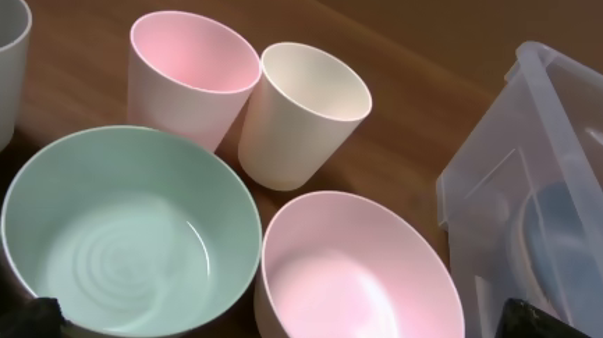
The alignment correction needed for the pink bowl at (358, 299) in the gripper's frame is 5 cm right and 13 cm down.
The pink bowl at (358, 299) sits 20 cm from the gripper's fingertips.
